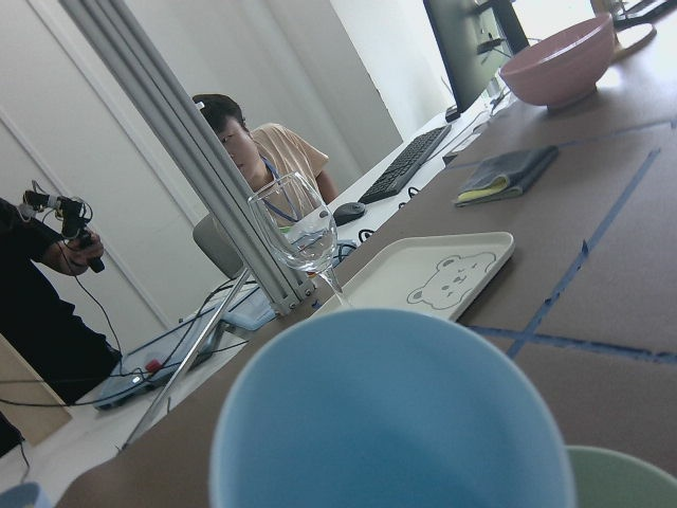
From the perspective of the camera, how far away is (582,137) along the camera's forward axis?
73.4 centimetres

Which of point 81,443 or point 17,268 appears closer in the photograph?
point 81,443

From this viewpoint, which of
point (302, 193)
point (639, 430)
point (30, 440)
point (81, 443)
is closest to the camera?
point (639, 430)

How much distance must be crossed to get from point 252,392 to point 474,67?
45.20 inches

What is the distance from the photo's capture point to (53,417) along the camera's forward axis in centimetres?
108.2

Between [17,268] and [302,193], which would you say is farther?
[17,268]

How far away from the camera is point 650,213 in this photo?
18.97 inches

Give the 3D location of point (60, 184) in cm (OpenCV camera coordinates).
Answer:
(-129.1, -33.5, 227.9)

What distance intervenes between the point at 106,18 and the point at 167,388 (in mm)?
620

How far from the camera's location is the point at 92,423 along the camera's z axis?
1020 mm

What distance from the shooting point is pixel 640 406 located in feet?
1.021

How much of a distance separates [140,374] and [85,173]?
1649 mm

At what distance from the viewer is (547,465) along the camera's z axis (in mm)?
136

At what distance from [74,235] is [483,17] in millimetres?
1130

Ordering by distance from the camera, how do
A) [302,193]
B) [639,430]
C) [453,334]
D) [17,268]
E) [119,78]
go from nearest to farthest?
[453,334]
[639,430]
[302,193]
[119,78]
[17,268]

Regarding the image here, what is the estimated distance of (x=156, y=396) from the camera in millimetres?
984

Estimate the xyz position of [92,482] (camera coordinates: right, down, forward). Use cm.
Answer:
(-29.7, 27.2, 59.1)

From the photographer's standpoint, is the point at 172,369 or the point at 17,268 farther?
the point at 17,268

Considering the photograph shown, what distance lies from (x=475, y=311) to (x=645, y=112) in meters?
0.432

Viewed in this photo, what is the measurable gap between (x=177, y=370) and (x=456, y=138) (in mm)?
1011

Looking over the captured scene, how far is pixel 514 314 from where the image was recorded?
457 mm

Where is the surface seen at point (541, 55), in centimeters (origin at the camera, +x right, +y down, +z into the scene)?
(40.3, -40.2, 98.1)

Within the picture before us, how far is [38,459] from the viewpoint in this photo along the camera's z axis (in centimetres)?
98.9
